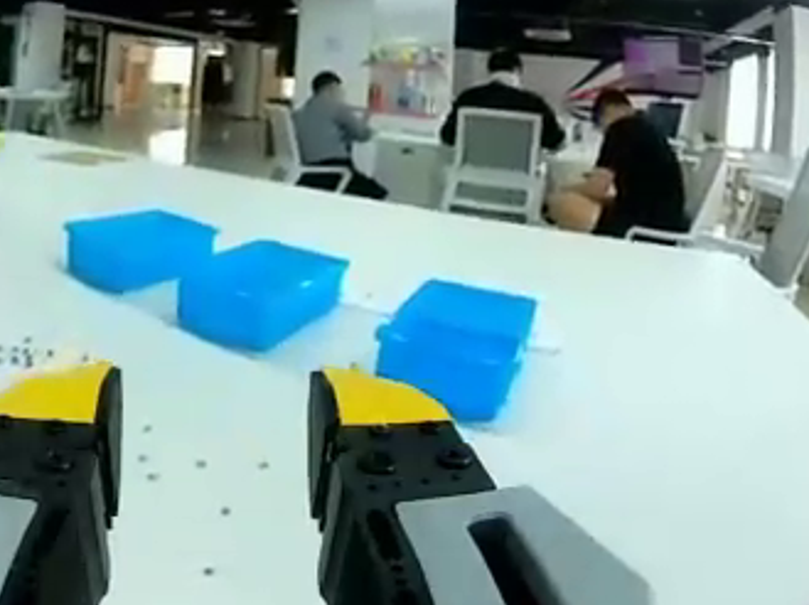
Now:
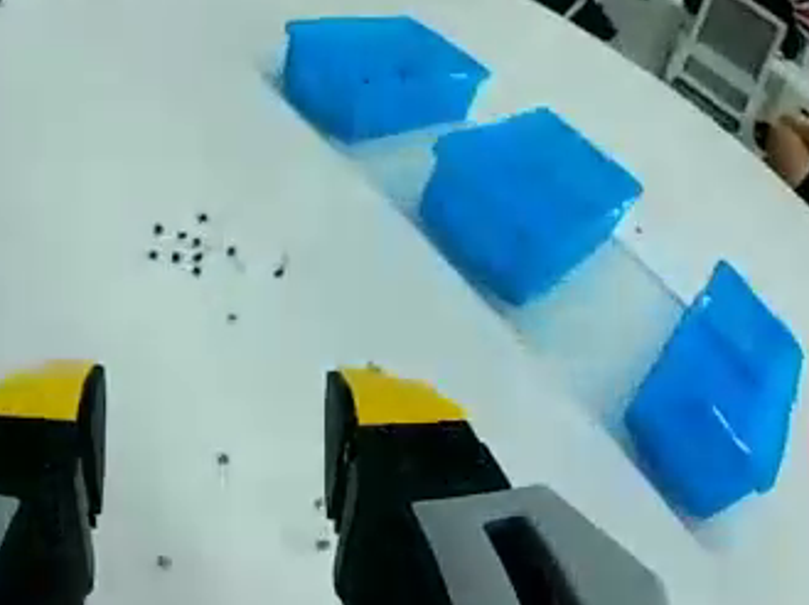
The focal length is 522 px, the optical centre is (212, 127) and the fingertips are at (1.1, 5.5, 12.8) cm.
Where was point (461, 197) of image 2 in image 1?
[203, 302]
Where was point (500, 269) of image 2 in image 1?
[242, 334]
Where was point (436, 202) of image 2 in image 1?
[187, 310]
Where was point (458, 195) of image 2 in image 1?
[201, 301]
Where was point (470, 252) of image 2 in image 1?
[218, 331]
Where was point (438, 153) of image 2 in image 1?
[182, 281]
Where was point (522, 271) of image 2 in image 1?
[260, 331]
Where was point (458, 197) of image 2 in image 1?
[201, 303]
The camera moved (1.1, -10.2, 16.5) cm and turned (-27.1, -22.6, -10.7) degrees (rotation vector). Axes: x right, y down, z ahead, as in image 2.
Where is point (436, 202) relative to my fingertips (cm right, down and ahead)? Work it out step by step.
Match in image 1: (187, 310)
Lens distortion: significant, but it mostly cancels in the depth
Without the rotation = (187, 310) rotated by (27.1, 22.6, 10.7) degrees = (388, 69)
Disparity in y = 69 − 202 = -133 px
Pixels from centre = 69 − 127 = -58 px
Depth = (focal length × move down − pixels from centre × move ahead) / disparity = (522 × (-10.2) − (-58) × 16.5) / (-133) = (-5324.4 − (-957)) / (-133) = -4367.4 / (-133) = 32.8 cm
Right of the camera ≈ 15.2 cm
Down from the camera ≈ 5.1 cm
Offset = (right, down, depth) − fingertips = (15.2, 5.1, 32.8) − (1.1, 5.5, 12.8) = (14.1, -0.4, 20.0) cm
Would the fingertips close on that exact spot? no
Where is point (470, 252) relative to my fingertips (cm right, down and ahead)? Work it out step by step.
Match in image 1: (218, 331)
Lens distortion: significant, but it mostly cancels in the depth
Without the rotation = (218, 331) rotated by (27.1, 22.6, 10.7) degrees = (415, 95)
Disparity in y = 95 − 252 = -157 px
Pixels from centre = 95 − 127 = -32 px
Depth = (focal length × move down − pixels from centre × move ahead) / disparity = (522 × (-10.2) − (-32) × 16.5) / (-157) = (-5324.4 − (-528)) / (-157) = -4796.4 / (-157) = 30.6 cm
Right of the camera ≈ 17.0 cm
Down from the camera ≈ 8.2 cm
Offset = (right, down, depth) − fingertips = (17.0, 8.2, 30.6) − (1.1, 5.5, 12.8) = (15.9, 2.7, 17.8) cm
Would the fingertips close on that exact spot? no
